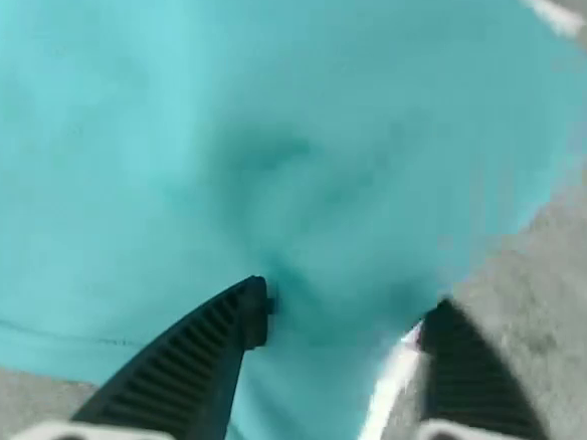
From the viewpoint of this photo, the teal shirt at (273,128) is 16.2 centimeters away.
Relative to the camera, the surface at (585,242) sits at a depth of 21.0 centimeters.
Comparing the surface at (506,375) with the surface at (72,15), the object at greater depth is the surface at (72,15).
